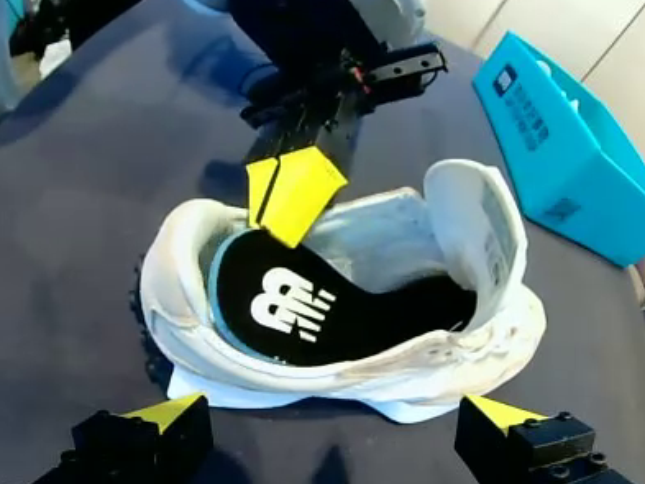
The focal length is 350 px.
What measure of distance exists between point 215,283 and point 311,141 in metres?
0.070

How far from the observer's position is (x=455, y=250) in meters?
0.158

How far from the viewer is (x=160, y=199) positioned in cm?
25.4

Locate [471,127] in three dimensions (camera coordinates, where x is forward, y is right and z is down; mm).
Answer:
(477, 226, -181)

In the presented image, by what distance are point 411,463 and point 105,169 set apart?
33.5cm

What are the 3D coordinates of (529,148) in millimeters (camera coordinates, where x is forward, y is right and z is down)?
(407, 283, -136)

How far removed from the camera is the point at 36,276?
0.619 ft

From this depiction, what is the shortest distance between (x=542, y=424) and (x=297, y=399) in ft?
0.520

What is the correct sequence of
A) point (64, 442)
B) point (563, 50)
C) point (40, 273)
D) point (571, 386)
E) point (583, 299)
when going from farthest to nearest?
point (563, 50) → point (583, 299) → point (571, 386) → point (40, 273) → point (64, 442)

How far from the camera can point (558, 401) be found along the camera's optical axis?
26.0 centimetres

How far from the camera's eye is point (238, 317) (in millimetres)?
136

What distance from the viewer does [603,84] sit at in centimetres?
163.5

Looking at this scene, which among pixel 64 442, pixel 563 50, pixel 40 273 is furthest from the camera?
pixel 563 50

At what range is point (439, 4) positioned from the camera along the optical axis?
1.536 m

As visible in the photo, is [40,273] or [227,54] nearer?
[40,273]

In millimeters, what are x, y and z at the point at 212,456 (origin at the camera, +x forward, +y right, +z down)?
(170, -67, 126)

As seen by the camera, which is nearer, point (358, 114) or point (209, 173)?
point (358, 114)

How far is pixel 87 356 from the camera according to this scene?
17.6 cm

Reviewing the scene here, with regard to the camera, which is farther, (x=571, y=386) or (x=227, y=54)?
(x=227, y=54)

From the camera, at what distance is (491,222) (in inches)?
4.99

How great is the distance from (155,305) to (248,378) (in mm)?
48

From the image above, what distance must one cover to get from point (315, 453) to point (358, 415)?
39mm

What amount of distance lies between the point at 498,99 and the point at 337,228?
49.4 centimetres
